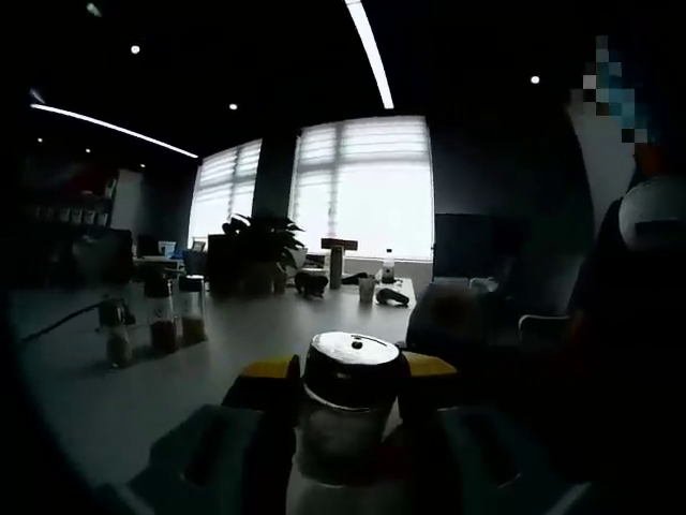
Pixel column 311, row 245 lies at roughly 8.6 feet from the camera.
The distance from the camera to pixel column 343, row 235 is 8.2 feet.
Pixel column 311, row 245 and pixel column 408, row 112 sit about 6.6 feet from each other.
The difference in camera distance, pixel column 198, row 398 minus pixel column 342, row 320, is -1.4 feet.
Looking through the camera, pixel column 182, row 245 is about 11.4 feet away.
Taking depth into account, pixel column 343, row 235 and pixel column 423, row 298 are 7.7 feet apart.
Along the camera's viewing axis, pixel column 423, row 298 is 0.6 feet out.
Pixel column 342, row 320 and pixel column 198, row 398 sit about 1.5 feet from each other.
